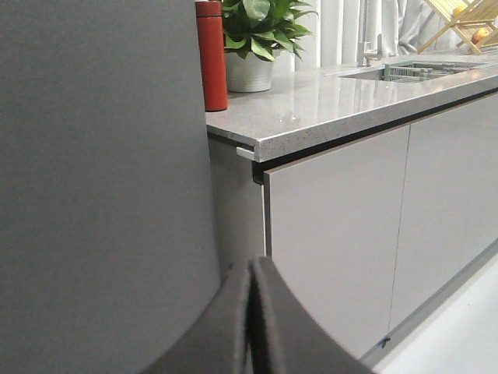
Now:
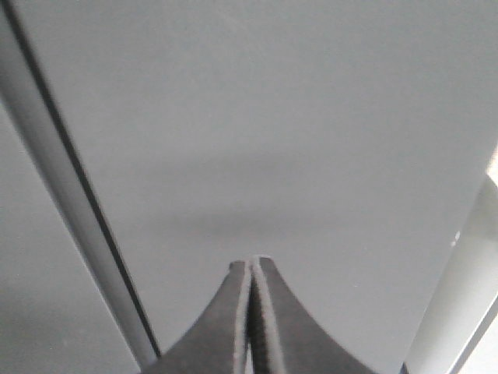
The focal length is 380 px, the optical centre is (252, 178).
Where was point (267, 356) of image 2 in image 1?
on the gripper
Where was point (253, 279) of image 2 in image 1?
on the gripper
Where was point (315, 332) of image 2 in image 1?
on the gripper
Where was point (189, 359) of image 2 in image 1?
on the gripper
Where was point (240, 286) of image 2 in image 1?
on the gripper
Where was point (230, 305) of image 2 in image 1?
on the gripper
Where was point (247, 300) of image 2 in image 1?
on the gripper
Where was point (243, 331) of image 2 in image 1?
on the gripper
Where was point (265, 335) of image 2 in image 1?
on the gripper
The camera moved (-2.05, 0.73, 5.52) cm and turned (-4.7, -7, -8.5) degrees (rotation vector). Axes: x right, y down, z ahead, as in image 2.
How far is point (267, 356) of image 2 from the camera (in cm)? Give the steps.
Same point in image 1: it moves with the camera, so can't triangulate
Estimated depth: about 6.9 cm
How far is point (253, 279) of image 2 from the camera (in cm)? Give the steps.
Same point in image 1: it moves with the camera, so can't triangulate
Estimated depth: about 9.8 cm
